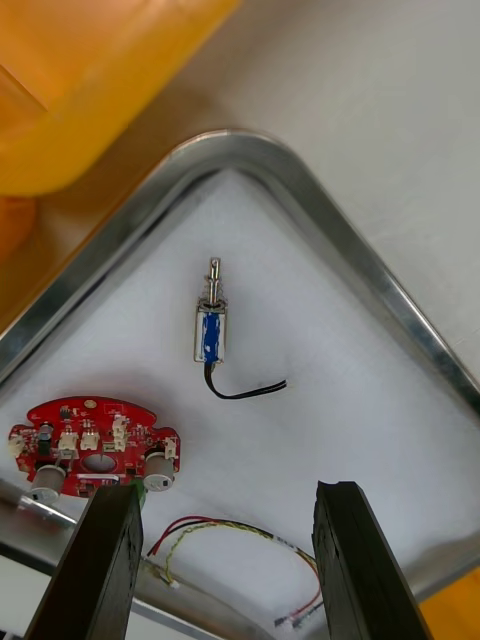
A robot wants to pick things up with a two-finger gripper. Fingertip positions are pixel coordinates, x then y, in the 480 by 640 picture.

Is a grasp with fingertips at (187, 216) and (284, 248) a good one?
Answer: No

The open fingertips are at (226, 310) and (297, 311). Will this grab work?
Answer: No

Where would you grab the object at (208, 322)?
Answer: [[172, 308], [246, 313]]

